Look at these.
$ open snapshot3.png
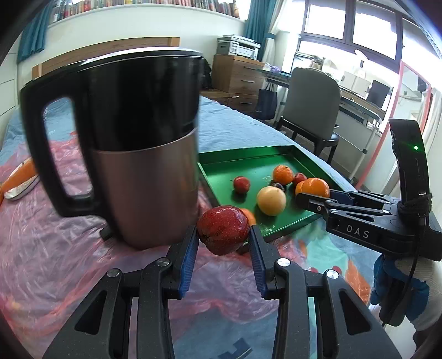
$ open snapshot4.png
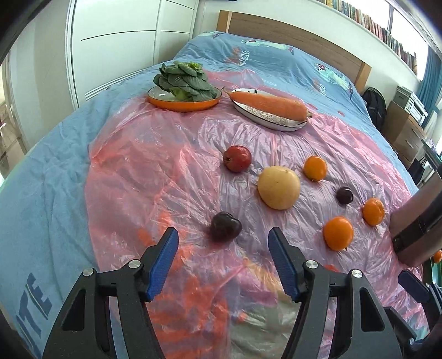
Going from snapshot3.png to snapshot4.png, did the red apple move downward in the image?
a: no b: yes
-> a
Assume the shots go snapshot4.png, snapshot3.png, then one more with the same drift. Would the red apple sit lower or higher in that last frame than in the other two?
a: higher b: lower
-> b
